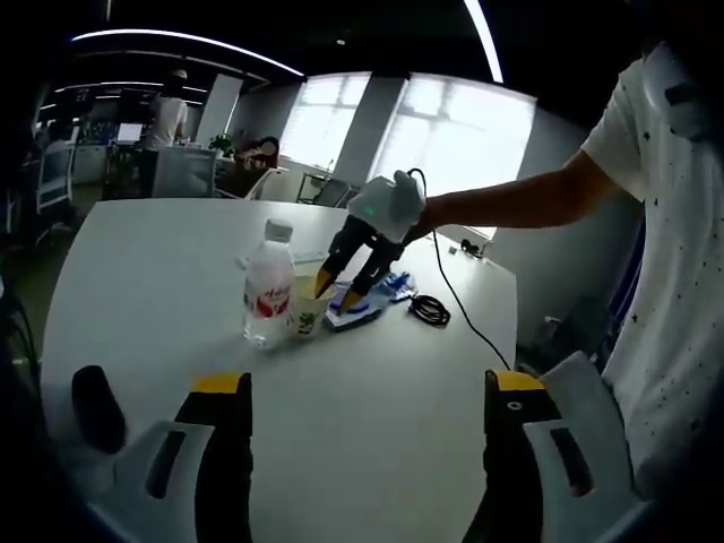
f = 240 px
[request] What is the distance between point 463,462 and point 344,333, measured point to point, in feet? Just the number.
[reply] 0.9
[request] How distant is point 500,274 from point 179,248, in feet? Just the number.
[reply] 5.8
[request] Where along the depth axis is point 179,248, counting from the camera, in feet? Just the number.
[reply] 1.4
[request] How much further from the lens than point 507,274 is point 273,95, in feet? Just the number.
[reply] 7.6
[request] distance from point 507,274 to point 273,95, in feet? Just the number.
[reply] 18.5
[request] Are the camera and point 344,333 separated by more than 0.78 feet?
[reply] yes
